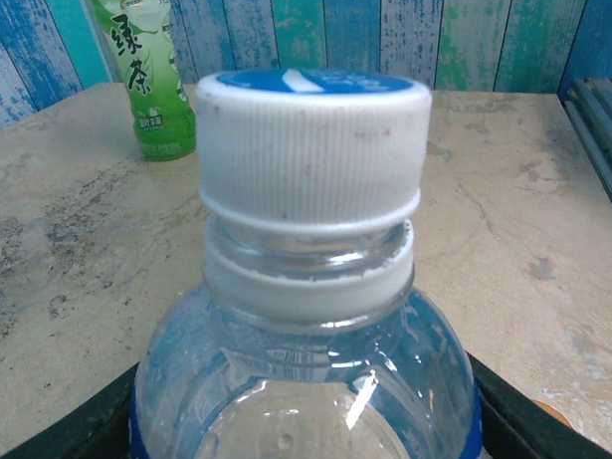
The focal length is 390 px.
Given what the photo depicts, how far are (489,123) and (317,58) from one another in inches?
11.63

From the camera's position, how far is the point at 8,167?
42.6 cm

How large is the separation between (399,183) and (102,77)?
0.797 meters

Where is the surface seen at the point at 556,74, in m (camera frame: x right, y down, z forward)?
(0.334, -0.207, 0.512)

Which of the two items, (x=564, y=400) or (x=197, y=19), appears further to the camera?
(x=197, y=19)

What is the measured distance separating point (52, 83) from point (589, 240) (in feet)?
2.390

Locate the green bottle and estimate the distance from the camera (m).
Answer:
(147,77), 0.357 m

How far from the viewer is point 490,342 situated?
0.206m

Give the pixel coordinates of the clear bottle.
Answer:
(302,386)

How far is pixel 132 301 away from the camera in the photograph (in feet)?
0.821

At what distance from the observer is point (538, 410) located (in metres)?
0.061

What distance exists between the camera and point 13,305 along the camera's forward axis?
0.837 feet

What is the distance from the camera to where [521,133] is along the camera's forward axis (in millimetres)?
393

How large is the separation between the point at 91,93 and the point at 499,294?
0.668m

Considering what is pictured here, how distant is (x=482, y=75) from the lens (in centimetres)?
54.1

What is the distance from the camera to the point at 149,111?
37.5 centimetres

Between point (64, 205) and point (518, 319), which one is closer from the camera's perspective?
point (518, 319)

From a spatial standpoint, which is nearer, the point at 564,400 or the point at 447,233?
the point at 564,400

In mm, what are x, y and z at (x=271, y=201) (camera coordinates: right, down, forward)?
(-4, -3, 42)
